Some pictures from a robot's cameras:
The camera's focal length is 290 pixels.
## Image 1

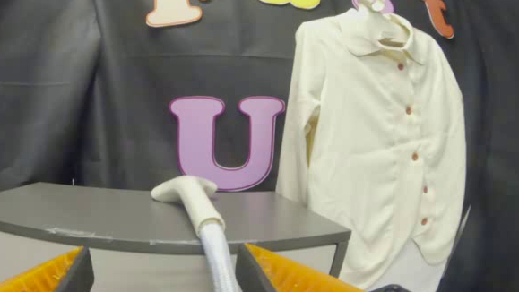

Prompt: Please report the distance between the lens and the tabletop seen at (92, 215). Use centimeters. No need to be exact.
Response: ~33cm

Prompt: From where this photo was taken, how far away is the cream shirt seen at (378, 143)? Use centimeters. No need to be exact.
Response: ~51cm

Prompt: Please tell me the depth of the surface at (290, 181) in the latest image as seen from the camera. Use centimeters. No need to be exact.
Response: ~54cm

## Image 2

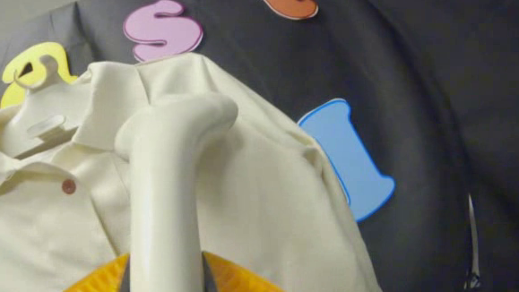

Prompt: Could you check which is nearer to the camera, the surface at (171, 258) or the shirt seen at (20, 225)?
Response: the surface at (171, 258)

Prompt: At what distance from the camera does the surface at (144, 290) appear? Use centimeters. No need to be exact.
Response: ~9cm

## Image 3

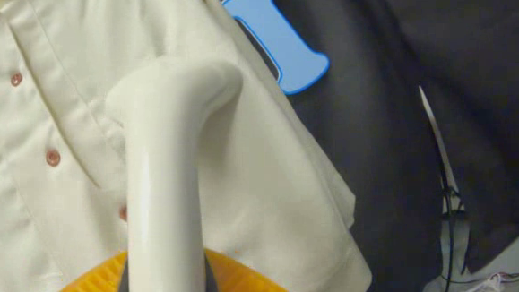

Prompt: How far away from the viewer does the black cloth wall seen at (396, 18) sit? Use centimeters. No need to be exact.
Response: ~69cm

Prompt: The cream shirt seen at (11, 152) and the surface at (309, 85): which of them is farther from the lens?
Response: the surface at (309, 85)

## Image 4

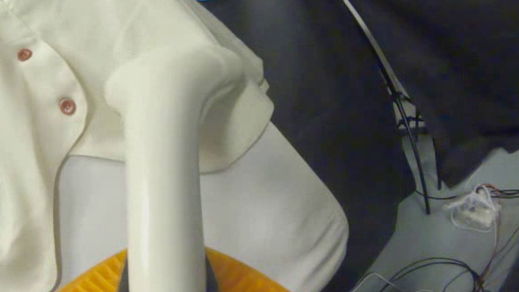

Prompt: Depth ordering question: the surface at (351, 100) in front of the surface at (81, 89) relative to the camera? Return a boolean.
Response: false

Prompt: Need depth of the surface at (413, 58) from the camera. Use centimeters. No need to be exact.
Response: ~75cm

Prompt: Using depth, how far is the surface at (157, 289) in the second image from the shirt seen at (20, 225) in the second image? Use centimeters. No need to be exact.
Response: ~19cm

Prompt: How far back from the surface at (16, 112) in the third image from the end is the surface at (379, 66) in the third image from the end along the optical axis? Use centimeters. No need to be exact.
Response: ~47cm

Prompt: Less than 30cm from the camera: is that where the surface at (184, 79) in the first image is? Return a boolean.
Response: false

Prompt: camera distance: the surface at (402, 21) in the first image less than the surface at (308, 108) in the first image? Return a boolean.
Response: false

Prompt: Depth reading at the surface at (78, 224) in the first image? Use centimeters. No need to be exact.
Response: ~28cm

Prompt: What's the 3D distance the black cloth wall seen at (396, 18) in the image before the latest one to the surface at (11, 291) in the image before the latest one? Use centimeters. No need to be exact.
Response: ~98cm

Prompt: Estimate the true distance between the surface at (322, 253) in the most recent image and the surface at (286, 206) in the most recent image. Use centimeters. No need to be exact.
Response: ~7cm

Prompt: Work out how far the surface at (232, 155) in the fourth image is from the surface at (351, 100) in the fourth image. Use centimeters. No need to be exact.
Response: ~60cm

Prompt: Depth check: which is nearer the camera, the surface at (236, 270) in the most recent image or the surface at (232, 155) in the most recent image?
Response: the surface at (236, 270) in the most recent image

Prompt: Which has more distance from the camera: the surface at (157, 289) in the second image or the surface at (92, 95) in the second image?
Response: the surface at (92, 95) in the second image

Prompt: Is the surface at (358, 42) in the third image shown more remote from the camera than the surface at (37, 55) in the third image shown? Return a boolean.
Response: true

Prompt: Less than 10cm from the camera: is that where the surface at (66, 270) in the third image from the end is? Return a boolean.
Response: false

